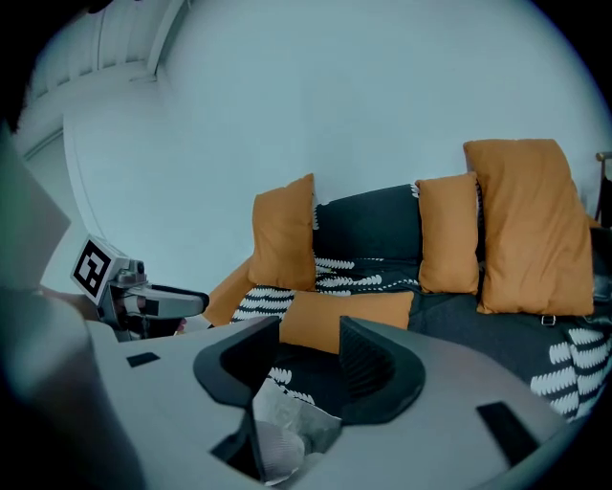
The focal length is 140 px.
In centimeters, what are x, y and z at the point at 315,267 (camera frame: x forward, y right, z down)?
(59.3, 2.7, 8.8)

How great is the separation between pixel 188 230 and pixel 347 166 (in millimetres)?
1261

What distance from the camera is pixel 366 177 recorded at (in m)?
0.526

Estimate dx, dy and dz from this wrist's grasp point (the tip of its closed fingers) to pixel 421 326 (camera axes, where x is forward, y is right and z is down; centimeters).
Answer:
(19.2, 30.5, 16.1)

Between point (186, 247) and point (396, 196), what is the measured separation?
144.5cm

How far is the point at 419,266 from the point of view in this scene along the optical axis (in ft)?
1.475

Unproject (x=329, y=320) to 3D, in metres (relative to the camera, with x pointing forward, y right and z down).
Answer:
(0.332, 0.051, 0.182)

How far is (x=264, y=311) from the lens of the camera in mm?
589

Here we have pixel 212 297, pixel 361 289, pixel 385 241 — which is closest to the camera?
pixel 361 289

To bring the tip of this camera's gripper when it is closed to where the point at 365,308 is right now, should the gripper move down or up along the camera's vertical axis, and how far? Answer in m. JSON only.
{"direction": "down", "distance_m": 0.095}

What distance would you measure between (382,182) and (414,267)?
0.343 meters

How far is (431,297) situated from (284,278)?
53.9 cm

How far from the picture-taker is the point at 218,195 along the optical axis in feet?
3.576

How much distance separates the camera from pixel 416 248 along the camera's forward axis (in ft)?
1.520

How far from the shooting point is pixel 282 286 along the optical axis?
24.87 inches

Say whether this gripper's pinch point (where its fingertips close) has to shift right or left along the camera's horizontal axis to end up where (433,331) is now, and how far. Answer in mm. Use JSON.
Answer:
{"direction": "right", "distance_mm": 322}

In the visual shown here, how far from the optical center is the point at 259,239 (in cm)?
67.0

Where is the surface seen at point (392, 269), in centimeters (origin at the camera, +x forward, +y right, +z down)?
(49.9, 31.6, 8.7)

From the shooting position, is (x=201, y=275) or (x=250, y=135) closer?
(x=250, y=135)

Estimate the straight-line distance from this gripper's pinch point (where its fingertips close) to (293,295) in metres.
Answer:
0.525

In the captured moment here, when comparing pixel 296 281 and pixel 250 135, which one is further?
pixel 250 135

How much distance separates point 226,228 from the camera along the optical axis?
1203 mm

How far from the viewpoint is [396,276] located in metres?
0.459

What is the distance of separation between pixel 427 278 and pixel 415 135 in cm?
47.1

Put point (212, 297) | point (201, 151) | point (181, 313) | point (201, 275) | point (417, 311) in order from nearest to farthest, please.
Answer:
point (181, 313), point (417, 311), point (212, 297), point (201, 151), point (201, 275)

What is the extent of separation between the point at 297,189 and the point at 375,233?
1.234ft

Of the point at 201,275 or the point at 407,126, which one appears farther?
the point at 201,275
